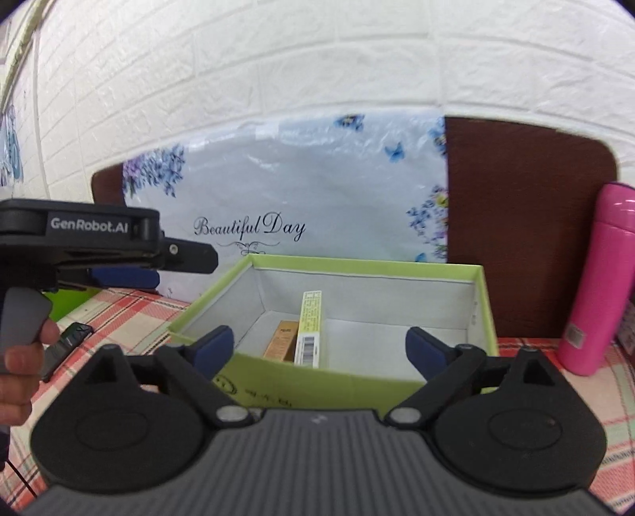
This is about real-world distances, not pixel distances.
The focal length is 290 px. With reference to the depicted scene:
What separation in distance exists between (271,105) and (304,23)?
110 millimetres

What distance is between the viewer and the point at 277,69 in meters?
0.29

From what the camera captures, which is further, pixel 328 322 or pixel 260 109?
pixel 328 322

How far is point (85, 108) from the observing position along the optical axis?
422mm

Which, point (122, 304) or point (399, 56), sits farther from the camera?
point (122, 304)

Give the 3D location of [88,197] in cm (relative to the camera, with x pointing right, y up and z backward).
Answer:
(-53.3, 13.8, -52.4)

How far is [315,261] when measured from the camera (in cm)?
34.4

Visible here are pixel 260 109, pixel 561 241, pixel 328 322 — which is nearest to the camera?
pixel 561 241

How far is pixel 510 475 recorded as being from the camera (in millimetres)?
32

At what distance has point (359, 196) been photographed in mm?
303

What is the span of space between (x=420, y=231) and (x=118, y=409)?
29.6 cm

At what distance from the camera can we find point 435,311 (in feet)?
1.03

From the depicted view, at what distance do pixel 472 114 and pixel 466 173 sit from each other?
2.53 inches

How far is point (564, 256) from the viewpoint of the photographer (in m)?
0.24

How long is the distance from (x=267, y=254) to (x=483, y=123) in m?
0.29

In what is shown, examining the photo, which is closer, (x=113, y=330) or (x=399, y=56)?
(x=399, y=56)

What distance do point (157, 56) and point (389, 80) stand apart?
1.159ft

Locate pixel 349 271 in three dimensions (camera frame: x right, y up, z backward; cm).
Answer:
(3.5, -1.7, -33.3)

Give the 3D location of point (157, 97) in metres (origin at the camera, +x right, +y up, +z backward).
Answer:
(-0.248, 0.245, -0.359)

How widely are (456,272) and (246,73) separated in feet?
1.11

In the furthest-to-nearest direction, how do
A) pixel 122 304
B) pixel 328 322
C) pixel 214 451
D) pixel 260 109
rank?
pixel 122 304 → pixel 328 322 → pixel 260 109 → pixel 214 451

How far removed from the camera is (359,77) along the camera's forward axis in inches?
10.67

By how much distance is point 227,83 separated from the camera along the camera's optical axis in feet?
1.05
